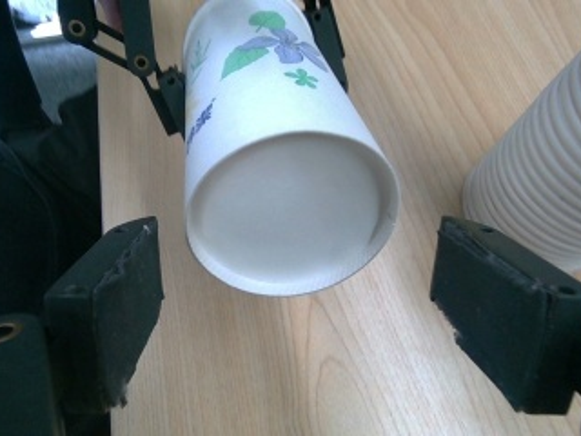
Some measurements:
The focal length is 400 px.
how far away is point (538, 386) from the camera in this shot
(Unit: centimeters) 7.2 centimeters
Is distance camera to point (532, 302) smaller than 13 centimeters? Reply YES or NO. YES
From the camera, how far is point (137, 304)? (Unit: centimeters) 8.1 centimeters
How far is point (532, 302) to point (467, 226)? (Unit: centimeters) 2.7 centimeters
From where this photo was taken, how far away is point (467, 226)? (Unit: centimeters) 9.4 centimeters
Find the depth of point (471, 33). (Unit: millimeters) 280 millimeters
